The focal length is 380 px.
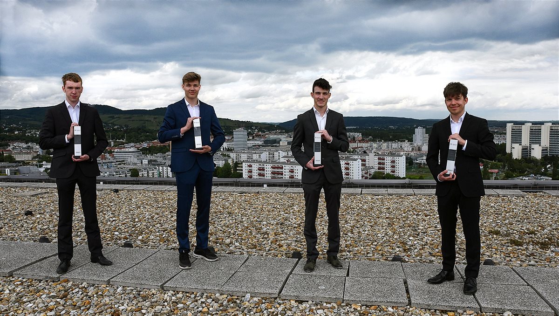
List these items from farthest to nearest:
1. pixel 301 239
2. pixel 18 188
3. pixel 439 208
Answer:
pixel 18 188
pixel 301 239
pixel 439 208

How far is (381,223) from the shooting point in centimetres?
662

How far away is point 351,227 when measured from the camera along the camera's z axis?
6.32 m

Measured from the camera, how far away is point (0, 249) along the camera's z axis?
193 inches

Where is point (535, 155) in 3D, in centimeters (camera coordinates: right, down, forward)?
(2154, -22, 3189)

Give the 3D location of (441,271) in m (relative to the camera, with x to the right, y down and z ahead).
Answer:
(1.54, 1.09, 3.62)

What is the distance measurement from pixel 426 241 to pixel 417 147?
62.7 metres

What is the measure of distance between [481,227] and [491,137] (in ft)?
11.8

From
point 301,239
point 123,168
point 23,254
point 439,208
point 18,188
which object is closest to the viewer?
point 439,208

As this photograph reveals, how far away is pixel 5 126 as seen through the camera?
6331 cm

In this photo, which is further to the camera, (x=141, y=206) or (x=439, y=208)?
(x=141, y=206)

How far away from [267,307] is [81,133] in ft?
8.51

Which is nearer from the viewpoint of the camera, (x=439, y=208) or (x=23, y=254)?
(x=439, y=208)

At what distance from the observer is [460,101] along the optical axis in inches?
128

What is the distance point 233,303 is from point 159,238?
2.91 meters

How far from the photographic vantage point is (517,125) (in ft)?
125

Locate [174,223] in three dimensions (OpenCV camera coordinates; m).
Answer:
(-1.86, 1.17, 6.76)

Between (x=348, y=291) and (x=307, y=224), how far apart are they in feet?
2.69

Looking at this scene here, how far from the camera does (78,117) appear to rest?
4.04 meters

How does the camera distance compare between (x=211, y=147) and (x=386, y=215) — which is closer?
(x=211, y=147)

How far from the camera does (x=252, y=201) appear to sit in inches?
348

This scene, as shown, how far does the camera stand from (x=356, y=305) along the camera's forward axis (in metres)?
3.23

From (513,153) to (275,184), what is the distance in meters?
30.1
